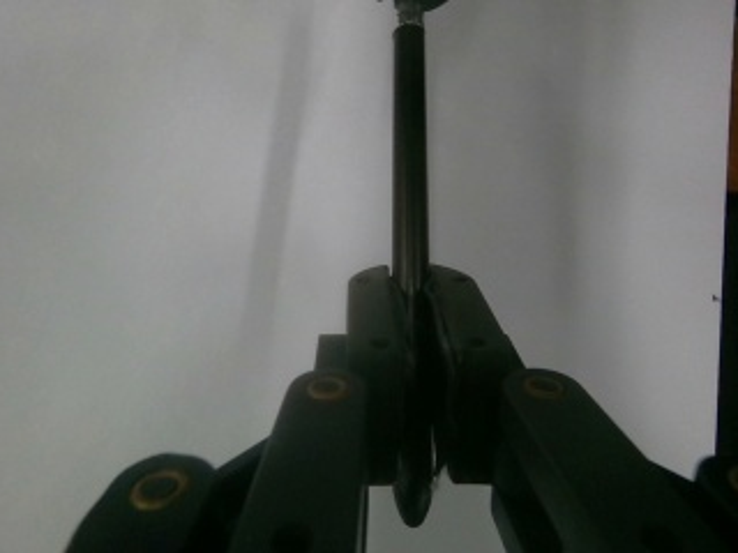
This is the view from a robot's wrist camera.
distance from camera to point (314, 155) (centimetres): 15.7
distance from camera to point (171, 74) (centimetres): 15.6
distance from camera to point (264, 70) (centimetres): 16.1
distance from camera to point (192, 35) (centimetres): 16.0
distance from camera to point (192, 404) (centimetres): 13.8
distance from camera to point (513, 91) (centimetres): 17.1
